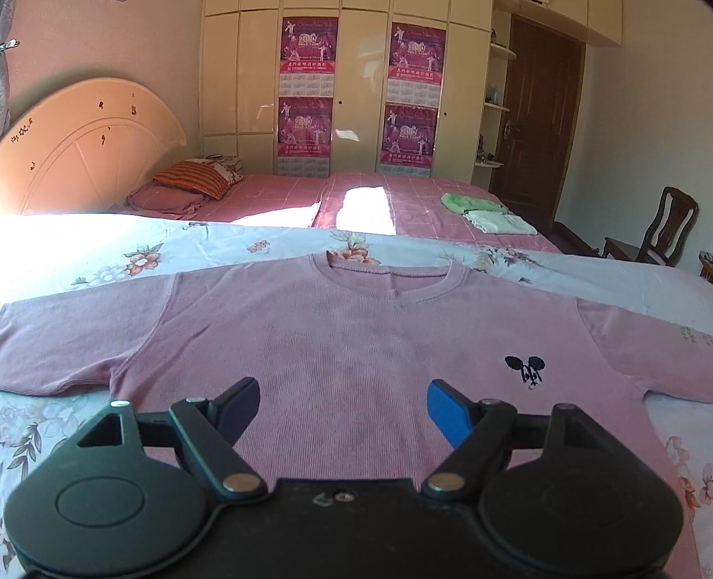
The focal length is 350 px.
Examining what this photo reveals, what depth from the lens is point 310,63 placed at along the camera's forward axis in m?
2.020

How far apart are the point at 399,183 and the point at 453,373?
1.650m

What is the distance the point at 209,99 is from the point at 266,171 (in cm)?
72.1

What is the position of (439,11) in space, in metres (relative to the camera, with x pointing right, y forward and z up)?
(0.589, 1.794, 1.939)

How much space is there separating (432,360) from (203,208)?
1465mm

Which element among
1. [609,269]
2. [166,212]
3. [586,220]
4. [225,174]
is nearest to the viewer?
[609,269]

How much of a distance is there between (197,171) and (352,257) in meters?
1.508

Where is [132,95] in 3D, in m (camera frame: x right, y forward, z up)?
(-1.076, 1.237, 0.962)

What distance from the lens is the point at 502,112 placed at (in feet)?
8.470

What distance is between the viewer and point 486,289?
1.365 feet

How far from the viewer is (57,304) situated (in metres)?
0.318

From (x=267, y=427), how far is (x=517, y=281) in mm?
384

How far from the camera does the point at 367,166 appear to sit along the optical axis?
2440 mm

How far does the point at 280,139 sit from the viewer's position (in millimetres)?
2305

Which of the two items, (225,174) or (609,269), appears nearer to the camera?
(609,269)

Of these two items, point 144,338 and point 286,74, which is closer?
point 144,338

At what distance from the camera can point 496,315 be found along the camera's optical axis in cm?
37.2

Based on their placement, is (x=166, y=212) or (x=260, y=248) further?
(x=166, y=212)

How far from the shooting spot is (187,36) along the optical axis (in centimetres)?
164.0

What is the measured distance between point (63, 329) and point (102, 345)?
0.076 meters

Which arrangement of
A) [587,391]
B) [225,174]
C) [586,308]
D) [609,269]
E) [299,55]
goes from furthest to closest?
[299,55]
[225,174]
[609,269]
[586,308]
[587,391]

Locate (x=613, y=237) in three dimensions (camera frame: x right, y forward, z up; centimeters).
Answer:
(218.2, 233.7, 46.6)

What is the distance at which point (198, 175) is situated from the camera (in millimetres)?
1572
